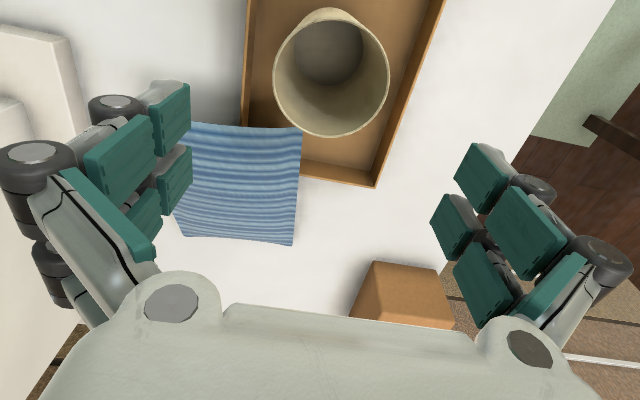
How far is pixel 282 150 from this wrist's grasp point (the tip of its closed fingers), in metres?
0.152

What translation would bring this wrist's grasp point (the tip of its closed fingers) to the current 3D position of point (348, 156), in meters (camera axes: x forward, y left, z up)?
(0.214, -0.029, 0.032)

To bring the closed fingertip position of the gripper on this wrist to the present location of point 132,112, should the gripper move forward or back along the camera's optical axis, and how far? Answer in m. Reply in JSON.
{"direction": "back", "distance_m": 0.050}

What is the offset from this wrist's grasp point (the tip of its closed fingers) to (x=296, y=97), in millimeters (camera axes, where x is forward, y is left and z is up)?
(105, 21, 63)

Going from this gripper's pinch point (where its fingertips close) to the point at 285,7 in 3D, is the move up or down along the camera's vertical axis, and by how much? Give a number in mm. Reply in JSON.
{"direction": "up", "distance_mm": 149}

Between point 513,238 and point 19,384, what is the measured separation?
1.712 feet

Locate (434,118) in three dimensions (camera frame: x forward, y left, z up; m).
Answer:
(0.339, -0.121, 0.086)

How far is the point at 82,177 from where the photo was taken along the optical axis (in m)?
0.071

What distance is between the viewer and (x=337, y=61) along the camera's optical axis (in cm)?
29.4

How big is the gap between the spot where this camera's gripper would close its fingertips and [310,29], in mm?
186

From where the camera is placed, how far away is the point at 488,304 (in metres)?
0.115

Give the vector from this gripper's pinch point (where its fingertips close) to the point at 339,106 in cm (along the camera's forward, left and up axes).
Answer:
(11.8, -1.3, 6.0)

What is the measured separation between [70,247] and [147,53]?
30.6 cm

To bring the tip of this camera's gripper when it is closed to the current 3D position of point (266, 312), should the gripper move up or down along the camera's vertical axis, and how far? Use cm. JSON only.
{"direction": "down", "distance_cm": 3.7}

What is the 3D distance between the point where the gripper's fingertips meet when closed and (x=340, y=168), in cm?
21.7

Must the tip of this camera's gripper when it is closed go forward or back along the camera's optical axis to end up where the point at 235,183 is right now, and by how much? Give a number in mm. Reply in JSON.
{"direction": "forward", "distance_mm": 178}

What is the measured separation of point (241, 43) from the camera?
29.8cm

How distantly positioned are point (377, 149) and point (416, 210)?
0.352 feet

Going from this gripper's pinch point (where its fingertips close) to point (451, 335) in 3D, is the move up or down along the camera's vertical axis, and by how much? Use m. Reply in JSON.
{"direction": "down", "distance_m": 0.043}

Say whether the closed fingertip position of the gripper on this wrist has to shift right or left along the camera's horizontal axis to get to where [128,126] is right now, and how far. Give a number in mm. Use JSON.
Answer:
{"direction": "left", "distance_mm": 58}
